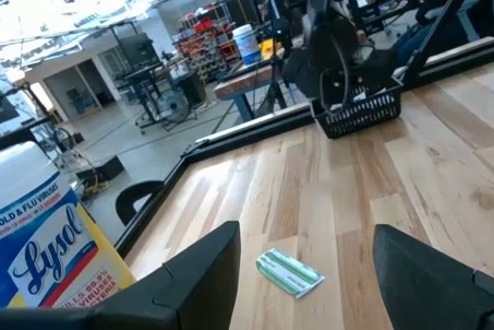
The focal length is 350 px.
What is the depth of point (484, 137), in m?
0.456
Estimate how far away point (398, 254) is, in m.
0.089
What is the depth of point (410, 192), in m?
0.413
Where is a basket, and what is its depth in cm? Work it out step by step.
Position in the image: (372, 110)
Endpoints: (317, 121), (399, 102)
Size in the image = √((399 - 317)² + (121 - 102)²) = 84 px
Actual size ≈ 14.8 cm
Depth = focal length · actual size / size in the image = 350 · 14.8 / 84 = 61.7 cm
